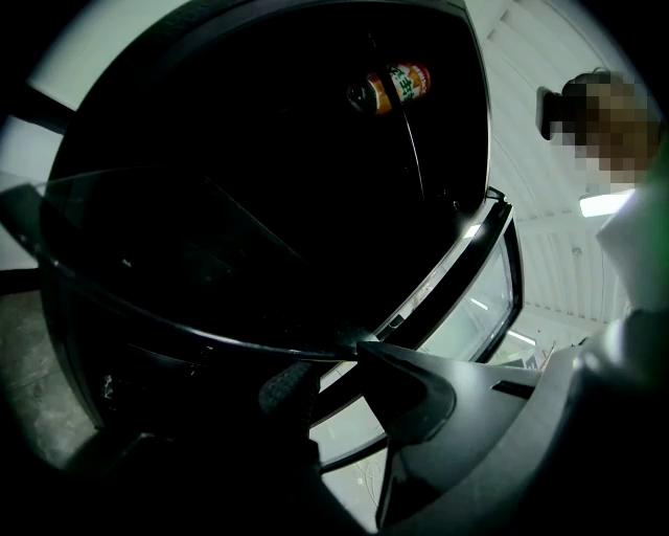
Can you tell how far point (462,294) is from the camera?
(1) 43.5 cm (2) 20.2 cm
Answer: (2) 20.2 cm
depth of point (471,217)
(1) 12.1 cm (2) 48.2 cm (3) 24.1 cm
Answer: (3) 24.1 cm
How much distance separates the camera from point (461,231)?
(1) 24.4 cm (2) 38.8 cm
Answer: (1) 24.4 cm
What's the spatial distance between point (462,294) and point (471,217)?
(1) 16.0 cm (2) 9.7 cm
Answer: (1) 16.0 cm
